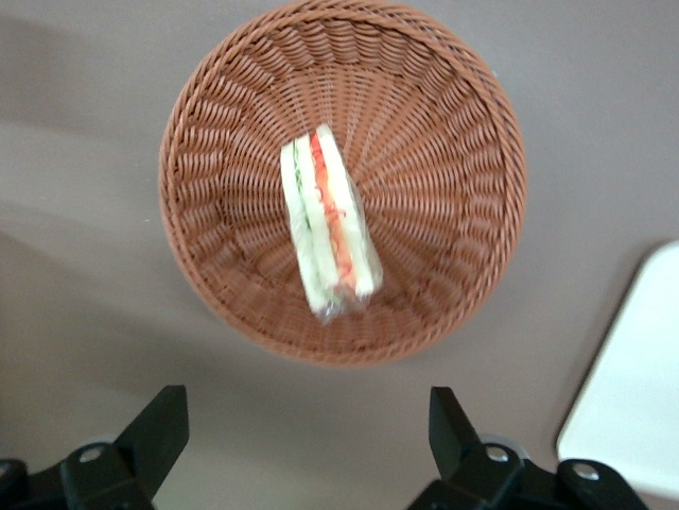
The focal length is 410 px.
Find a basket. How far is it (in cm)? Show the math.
Pixel: (447, 160)
Edges: (159, 182), (525, 182)
Span in pixels = 525 - 159 = 366 px
Real span: about 29.0 cm
Depth = focal length * real span / span in pixels = 410 * 29.0 / 366 = 32.5 cm
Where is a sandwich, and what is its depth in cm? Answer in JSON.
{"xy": [330, 227], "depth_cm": 28.9}
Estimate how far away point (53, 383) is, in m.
0.463
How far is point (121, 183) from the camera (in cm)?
39.2
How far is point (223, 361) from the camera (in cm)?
44.3
